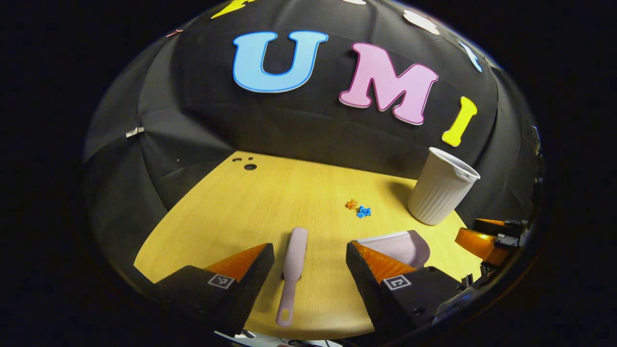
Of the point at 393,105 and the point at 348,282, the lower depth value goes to the point at 348,282.
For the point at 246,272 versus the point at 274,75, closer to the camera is the point at 246,272.
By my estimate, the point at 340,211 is 496mm from the camera.
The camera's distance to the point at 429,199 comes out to 396mm.
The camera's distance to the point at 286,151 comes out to 690mm.
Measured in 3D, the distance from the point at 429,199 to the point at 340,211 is 320mm.
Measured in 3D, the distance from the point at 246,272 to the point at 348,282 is 314mm.
